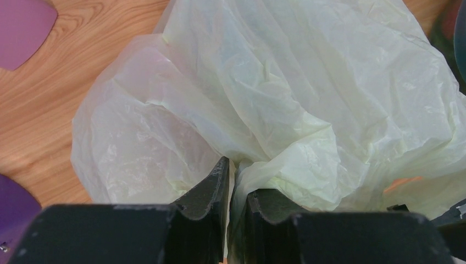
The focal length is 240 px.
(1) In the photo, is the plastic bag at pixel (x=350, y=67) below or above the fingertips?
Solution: above
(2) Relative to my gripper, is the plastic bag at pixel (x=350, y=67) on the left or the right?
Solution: right
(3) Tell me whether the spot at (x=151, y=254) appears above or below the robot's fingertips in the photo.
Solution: below
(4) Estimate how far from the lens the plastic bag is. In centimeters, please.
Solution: 21.1
